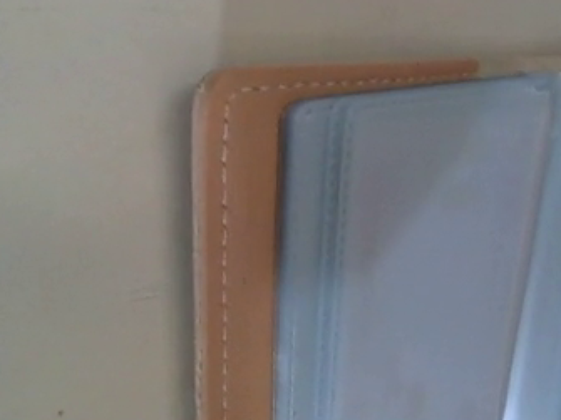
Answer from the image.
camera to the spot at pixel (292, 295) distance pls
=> 0.094 meters
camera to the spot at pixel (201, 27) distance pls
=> 0.086 meters
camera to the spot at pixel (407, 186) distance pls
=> 0.103 meters
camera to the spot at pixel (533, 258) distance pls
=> 0.136 meters
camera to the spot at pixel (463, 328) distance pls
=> 0.123 meters
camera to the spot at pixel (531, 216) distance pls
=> 0.130 meters
